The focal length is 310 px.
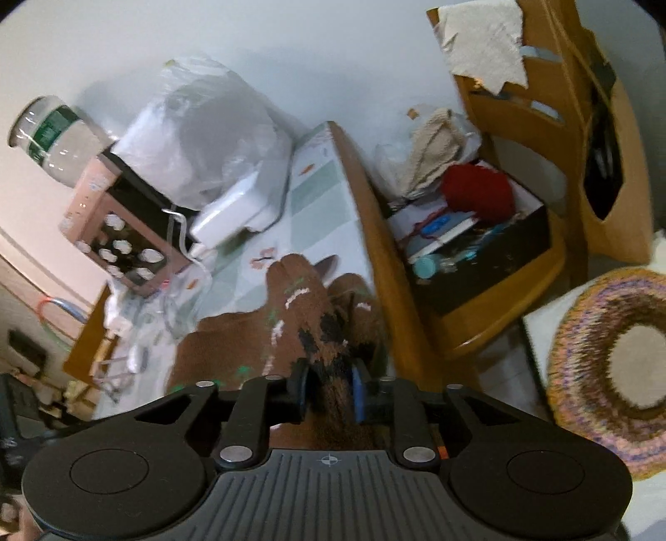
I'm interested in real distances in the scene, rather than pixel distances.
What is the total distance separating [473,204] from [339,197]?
303mm

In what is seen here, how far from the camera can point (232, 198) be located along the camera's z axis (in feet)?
1.471

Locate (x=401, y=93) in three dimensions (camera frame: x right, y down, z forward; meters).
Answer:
(0.182, -0.503, 0.666)

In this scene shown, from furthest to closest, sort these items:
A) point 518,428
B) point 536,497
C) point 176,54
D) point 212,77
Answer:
point 176,54
point 212,77
point 518,428
point 536,497

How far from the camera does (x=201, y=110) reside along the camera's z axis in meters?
0.384

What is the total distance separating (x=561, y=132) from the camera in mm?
368

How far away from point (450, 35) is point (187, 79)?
1.832 ft

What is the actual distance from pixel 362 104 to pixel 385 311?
65.9 cm

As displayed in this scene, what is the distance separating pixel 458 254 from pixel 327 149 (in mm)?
308

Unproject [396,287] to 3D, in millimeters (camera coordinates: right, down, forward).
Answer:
(60, -2, 277)

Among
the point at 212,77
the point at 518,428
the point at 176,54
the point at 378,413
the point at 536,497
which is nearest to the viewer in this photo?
the point at 536,497

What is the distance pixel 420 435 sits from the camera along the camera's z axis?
6.4cm

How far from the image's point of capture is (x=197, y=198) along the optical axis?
47.5 centimetres

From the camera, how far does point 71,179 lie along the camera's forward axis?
1.886 ft

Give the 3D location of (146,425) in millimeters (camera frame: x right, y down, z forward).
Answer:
(-44, 33, 61)

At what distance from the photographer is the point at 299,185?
0.521m

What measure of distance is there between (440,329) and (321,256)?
33.2 cm

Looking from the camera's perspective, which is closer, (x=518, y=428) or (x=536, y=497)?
(x=536, y=497)

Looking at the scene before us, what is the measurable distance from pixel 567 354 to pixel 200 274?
0.676 meters

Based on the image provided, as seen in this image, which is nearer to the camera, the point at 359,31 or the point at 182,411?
the point at 182,411

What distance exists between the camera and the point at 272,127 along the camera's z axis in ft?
1.930

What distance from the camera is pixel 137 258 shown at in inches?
25.88
